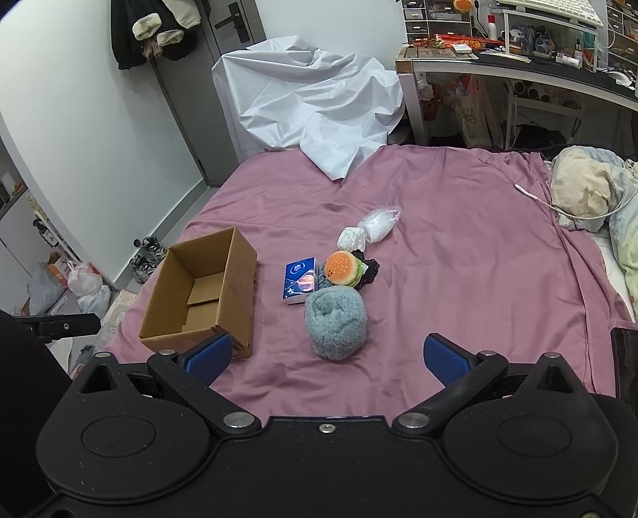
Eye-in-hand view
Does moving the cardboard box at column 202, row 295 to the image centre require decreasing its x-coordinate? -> no
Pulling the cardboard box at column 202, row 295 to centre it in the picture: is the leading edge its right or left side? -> right
